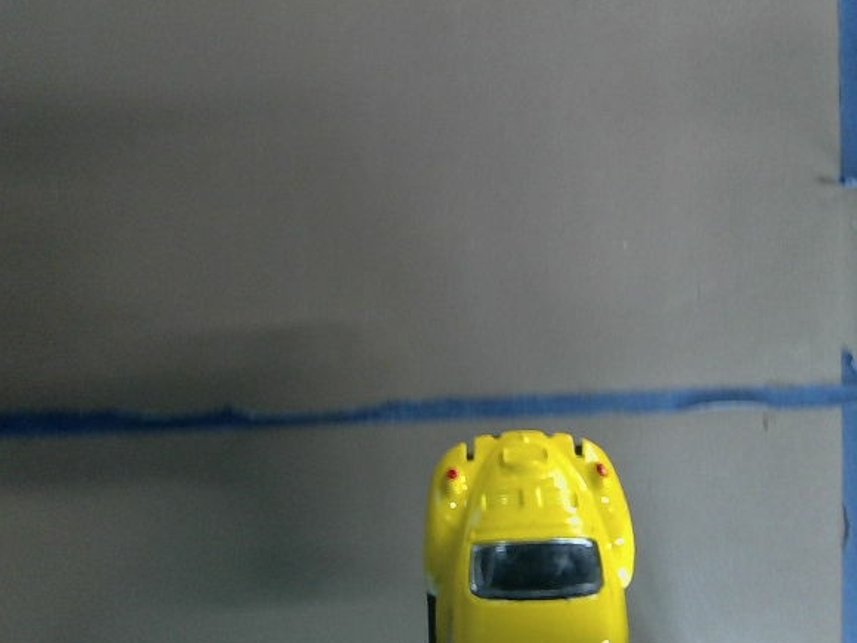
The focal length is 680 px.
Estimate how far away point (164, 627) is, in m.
0.27
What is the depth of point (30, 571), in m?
0.26
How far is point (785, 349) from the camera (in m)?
0.27
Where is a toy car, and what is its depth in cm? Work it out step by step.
Pixel: (537, 482)
Endpoints: (424, 552), (634, 552)
Size in the image = 634 - 424 = 210 px
True size ≈ 4.8 cm
Depth = focal length * true size / size in the image = 680 * 4.8 / 210 = 15.5 cm
